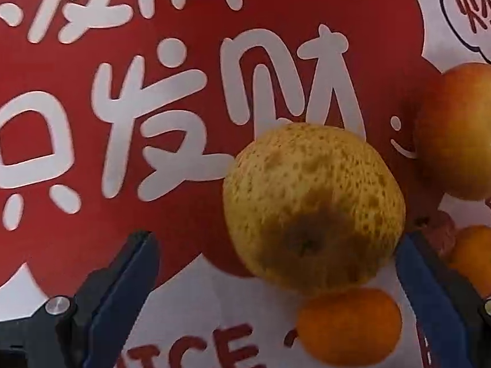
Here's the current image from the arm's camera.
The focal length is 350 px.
[request] Width of the yellow pear seen at 315,207 please. (in meters) Digits only.
[reply] 0.06
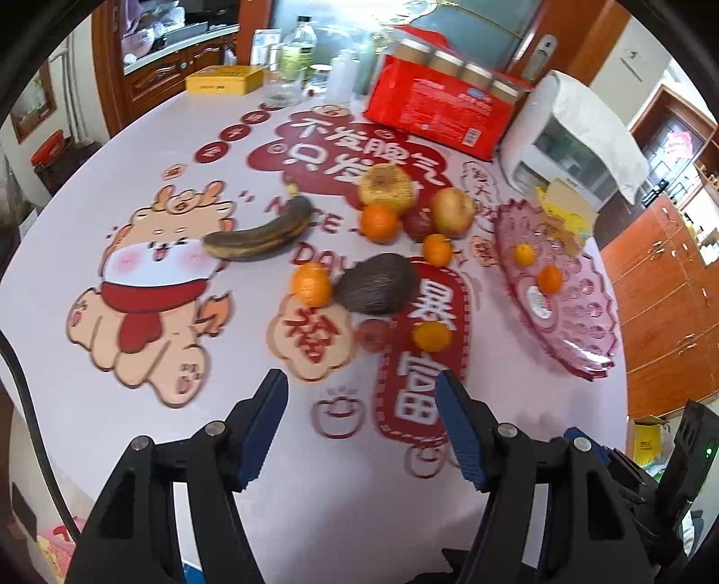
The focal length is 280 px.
[request] Width of the dark avocado seen at 380,285 please. (in meters) Digits only.
[reply] 0.08
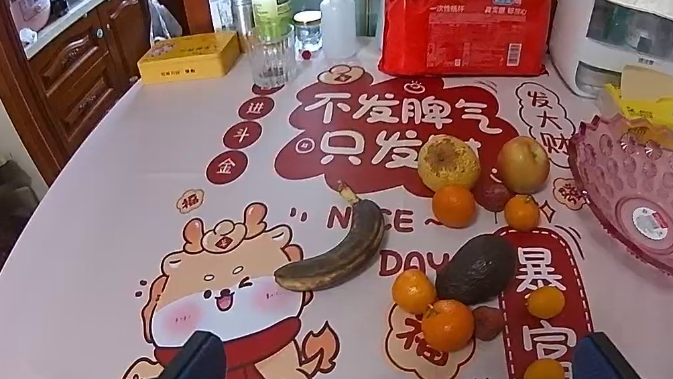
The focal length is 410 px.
[request] Width of the tangerine seen at 447,322 please. (in meters) Digits only.
[reply] 0.04
